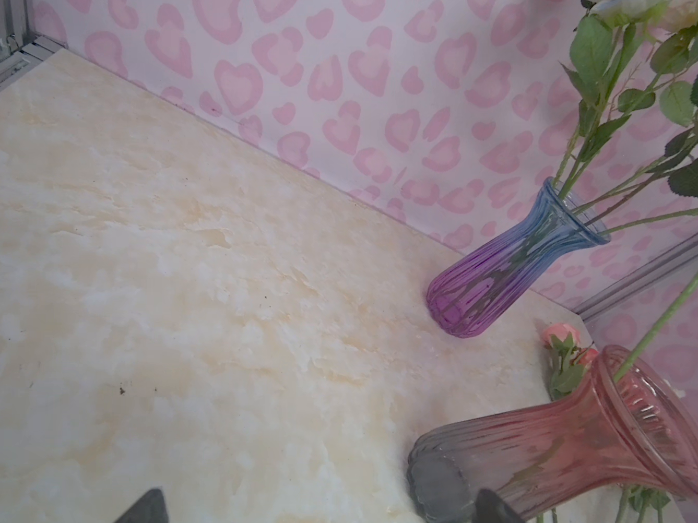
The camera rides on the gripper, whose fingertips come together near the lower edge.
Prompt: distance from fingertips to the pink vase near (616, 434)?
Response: ~226mm

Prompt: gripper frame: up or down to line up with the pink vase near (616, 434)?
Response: down

